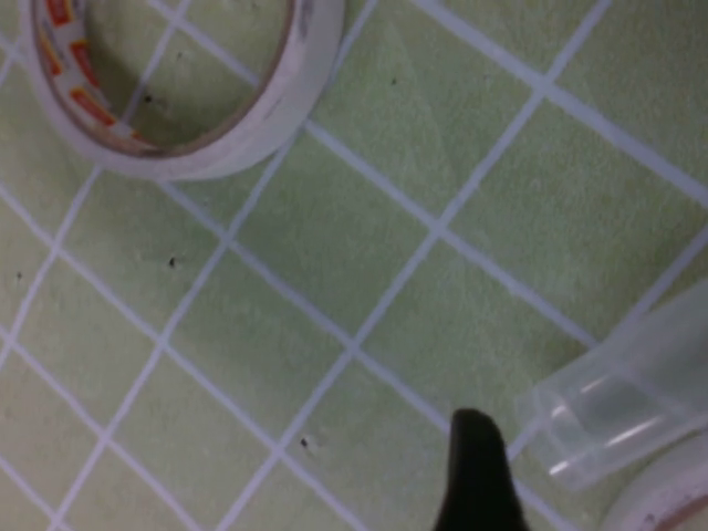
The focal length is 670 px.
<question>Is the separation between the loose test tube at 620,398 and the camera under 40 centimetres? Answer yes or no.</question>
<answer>Yes.</answer>
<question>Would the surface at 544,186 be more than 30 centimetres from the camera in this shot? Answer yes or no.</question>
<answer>No.</answer>
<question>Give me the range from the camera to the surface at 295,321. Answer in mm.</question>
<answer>192 millimetres.</answer>
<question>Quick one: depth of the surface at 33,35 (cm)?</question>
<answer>18.5 centimetres.</answer>
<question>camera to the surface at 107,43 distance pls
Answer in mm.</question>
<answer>207 millimetres.</answer>
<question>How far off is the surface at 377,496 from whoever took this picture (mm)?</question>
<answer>189 millimetres.</answer>
